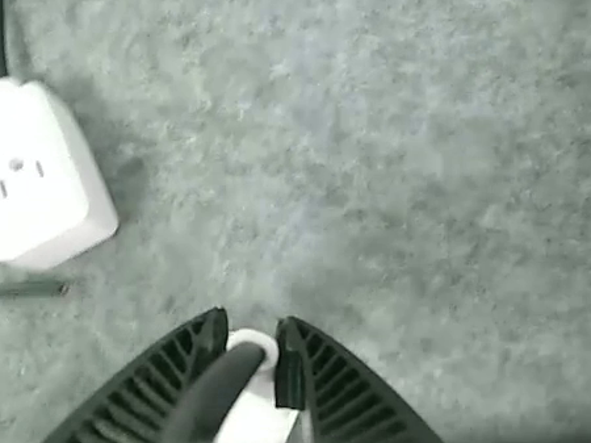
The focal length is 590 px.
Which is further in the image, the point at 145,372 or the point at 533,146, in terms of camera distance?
the point at 533,146

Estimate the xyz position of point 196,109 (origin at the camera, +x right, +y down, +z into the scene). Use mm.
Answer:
(-30, -33, 178)

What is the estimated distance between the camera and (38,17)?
189 millimetres

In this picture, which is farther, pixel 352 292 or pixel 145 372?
pixel 352 292

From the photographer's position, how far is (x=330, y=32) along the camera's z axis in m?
0.172

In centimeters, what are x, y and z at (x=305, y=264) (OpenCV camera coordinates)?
(0.3, 1.2, 17.1)

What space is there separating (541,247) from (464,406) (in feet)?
0.154

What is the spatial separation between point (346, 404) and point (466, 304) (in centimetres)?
7.3

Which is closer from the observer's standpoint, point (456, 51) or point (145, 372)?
point (145, 372)

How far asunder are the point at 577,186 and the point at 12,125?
152mm

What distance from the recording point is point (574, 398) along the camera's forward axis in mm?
156

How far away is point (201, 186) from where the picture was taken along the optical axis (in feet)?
0.581

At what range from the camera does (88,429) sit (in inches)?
3.53

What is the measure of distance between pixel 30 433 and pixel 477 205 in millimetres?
149

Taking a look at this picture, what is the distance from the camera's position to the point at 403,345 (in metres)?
0.165

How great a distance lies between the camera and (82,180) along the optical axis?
0.159 metres

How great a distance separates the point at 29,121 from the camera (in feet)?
0.527

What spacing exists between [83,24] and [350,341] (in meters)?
0.127

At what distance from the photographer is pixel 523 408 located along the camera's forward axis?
0.158 m

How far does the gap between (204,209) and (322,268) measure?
3.9 cm

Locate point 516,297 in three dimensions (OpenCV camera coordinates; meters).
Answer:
(0.059, 0.020, 0.160)
